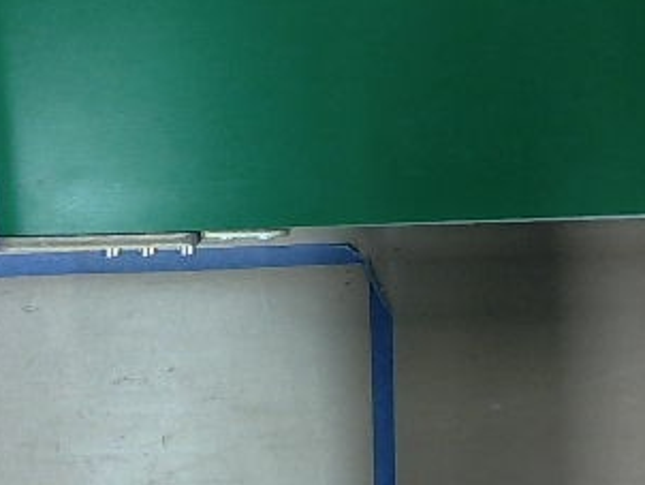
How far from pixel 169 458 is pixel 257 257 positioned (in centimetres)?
10.3

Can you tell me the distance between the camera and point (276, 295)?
44.7 cm

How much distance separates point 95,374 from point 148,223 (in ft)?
0.37

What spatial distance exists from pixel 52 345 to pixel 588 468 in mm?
253

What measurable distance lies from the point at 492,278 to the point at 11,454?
0.770 feet

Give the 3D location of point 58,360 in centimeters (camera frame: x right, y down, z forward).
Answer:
(-12.0, 5.4, 45.2)

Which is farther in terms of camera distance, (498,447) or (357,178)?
(498,447)

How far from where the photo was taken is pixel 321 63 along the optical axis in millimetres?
365

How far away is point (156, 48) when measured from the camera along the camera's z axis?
0.36 meters

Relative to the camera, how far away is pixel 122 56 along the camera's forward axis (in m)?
0.36

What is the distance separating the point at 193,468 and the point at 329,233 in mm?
127

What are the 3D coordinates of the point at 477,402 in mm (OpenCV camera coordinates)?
(71, 74, 453)

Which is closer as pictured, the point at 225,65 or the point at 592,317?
the point at 225,65

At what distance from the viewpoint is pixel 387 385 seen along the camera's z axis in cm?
45.3

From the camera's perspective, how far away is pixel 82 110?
1.207 feet

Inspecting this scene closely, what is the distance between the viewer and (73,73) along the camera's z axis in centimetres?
36.6

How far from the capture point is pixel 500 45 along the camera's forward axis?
0.36 metres

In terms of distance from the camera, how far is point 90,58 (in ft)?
1.20

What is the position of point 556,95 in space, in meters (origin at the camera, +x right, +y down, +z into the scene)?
(0.086, -0.055, 0.366)

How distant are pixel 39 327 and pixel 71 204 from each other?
0.10 m
